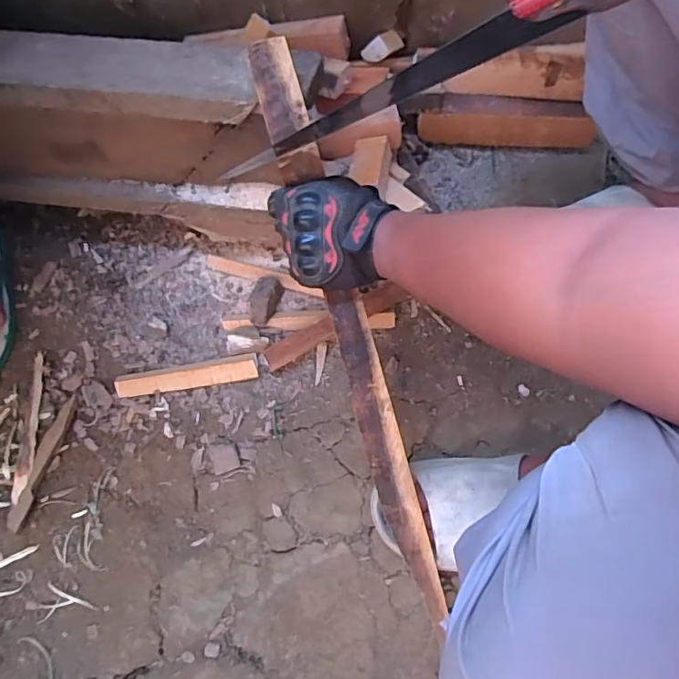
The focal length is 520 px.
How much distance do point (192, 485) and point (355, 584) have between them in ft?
0.742

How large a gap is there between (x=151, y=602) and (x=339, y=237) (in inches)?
18.53

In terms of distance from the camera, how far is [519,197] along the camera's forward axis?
72.9cm

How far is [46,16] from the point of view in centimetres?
74.0

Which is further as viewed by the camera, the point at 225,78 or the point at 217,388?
the point at 217,388

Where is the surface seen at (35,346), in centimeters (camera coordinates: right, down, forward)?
(-39.6, 0.9, 68.7)

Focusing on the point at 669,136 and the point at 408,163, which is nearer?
the point at 669,136

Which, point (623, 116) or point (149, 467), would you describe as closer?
point (623, 116)

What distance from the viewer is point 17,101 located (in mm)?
568

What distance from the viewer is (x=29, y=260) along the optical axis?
731 millimetres

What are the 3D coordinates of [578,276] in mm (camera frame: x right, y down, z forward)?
(112, -29, 241)

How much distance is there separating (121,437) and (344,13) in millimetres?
627

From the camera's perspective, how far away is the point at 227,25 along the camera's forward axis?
740 mm

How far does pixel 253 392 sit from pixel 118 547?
239mm

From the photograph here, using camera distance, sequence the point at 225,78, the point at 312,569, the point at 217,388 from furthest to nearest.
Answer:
1. the point at 217,388
2. the point at 312,569
3. the point at 225,78

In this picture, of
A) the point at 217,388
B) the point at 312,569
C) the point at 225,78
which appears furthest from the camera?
the point at 217,388

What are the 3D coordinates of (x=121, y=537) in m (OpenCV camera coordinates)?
(-0.259, 0.236, 0.629)

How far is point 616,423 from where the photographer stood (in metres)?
0.228

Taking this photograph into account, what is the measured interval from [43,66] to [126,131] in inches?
3.84

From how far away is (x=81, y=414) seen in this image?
2.191ft

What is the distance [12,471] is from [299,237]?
47.6 cm

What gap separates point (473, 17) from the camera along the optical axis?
0.680 m

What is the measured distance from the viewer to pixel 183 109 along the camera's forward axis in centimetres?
53.8
